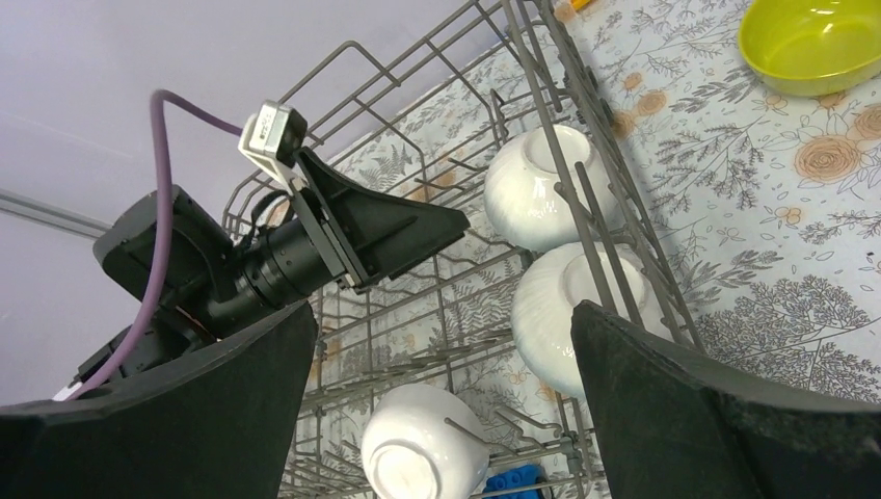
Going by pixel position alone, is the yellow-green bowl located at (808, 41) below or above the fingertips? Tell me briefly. The yellow-green bowl located at (808, 41) appears above the fingertips in the photo.
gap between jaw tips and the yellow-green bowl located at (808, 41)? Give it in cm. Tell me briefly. The yellow-green bowl located at (808, 41) lies roughly 43.1 centimeters from the fingertips.
